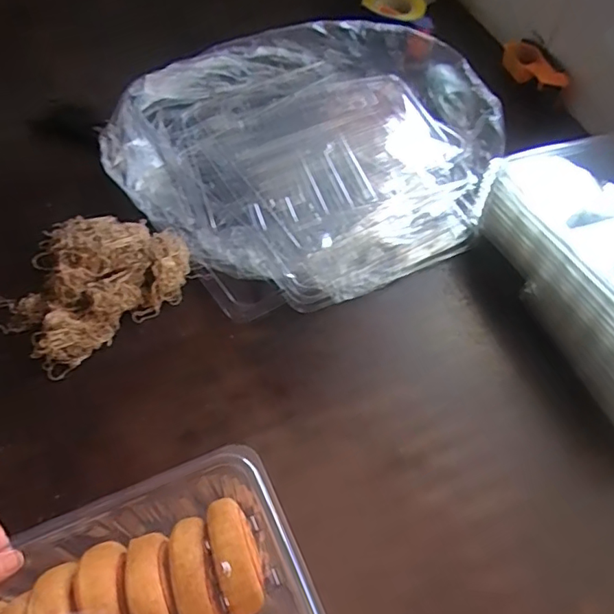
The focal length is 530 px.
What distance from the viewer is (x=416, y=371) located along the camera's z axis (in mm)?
656

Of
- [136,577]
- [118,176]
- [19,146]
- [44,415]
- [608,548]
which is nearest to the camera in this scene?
[136,577]

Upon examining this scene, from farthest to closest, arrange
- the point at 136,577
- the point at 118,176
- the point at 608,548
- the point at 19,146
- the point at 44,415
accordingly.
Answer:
1. the point at 19,146
2. the point at 118,176
3. the point at 44,415
4. the point at 608,548
5. the point at 136,577

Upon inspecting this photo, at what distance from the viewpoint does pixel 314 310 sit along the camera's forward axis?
2.308ft

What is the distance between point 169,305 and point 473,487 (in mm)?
441

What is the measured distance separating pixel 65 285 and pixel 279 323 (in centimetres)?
27.5

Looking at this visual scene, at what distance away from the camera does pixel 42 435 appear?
23.87 inches

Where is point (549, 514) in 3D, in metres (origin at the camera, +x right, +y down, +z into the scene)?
(0.261, 0.223, 0.565)

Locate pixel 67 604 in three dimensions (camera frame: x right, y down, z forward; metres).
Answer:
(-0.195, 0.241, 0.428)

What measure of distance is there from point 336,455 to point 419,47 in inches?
28.25

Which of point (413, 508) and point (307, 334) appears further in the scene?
point (307, 334)

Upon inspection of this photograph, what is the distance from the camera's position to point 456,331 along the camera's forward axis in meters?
0.691

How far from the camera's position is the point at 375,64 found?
3.102 ft

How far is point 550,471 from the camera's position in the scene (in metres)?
0.593

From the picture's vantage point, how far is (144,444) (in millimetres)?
600

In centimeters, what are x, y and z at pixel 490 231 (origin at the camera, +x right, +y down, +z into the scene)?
(26.5, -11.0, 76.0)

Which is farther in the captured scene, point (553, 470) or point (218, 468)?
point (553, 470)

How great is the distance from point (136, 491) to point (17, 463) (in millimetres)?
219

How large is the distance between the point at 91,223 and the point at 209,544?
1.565ft

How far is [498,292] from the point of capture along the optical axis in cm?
73.1

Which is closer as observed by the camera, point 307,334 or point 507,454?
point 507,454

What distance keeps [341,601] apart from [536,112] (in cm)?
86.4

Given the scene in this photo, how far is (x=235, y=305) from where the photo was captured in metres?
0.708
